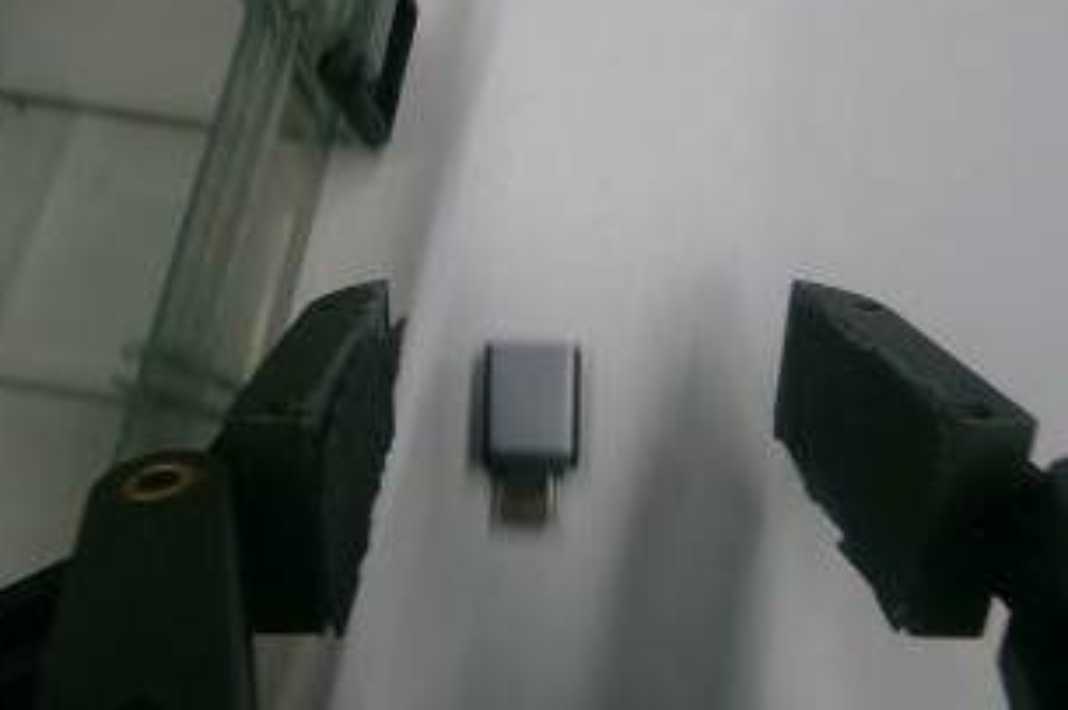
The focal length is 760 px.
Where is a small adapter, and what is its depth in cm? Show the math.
Location: (530, 431)
Edge pixels: (532, 344), (532, 522)
Apparent size = 522 - 344 = 178 px
Actual size ~ 2.6 cm
Depth = focal length * actual size / apparent size = 760 * 2.6 / 178 = 11.1 cm
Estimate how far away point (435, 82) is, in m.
0.136
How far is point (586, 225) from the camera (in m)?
0.128
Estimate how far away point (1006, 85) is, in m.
0.135
